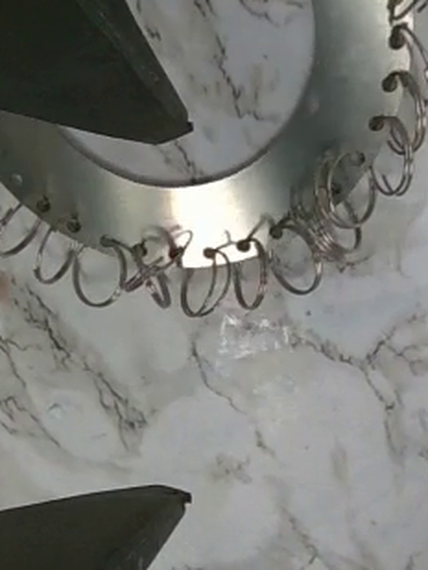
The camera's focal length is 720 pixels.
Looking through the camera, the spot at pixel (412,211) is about 22.3 centimetres away.
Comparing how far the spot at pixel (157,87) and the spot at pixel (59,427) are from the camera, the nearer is the spot at pixel (157,87).
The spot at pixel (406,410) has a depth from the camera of 25.0 centimetres.
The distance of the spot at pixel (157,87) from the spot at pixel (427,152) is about 11.5 centimetres.
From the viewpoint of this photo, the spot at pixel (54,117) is 13.7 centimetres away.
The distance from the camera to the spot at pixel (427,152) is 21.5 centimetres.
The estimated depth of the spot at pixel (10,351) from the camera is 26.7 centimetres.
